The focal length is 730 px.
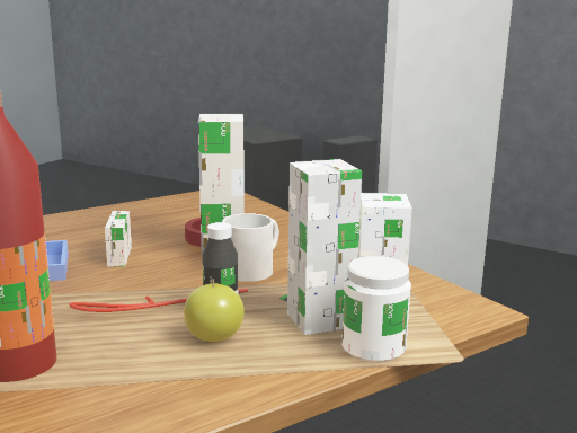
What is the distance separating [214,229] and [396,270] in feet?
0.785

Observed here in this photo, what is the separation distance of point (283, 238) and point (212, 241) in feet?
1.152

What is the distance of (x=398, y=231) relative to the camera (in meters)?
1.073

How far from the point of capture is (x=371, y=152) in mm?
2388

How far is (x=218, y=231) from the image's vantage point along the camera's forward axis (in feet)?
3.063

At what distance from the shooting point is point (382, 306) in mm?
832

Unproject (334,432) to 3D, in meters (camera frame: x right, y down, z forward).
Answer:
(0.130, 0.616, 2.079)

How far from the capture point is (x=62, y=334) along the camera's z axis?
91.8cm

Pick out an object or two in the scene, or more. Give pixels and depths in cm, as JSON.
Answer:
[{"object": "box", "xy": [384, 226], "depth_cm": 107.1}, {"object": "mug", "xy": [254, 245], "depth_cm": 107.7}, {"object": "jar", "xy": [375, 308], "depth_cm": 83.3}, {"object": "bottle", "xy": [2, 246], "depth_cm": 76.1}]

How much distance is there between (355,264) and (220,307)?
168 mm

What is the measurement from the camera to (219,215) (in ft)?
3.750

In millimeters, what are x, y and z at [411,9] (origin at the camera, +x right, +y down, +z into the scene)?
(373, -624, 2231)

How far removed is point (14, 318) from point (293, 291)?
34.2 cm

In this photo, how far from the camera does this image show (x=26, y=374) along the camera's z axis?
0.811m

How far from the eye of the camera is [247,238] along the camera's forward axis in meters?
1.072
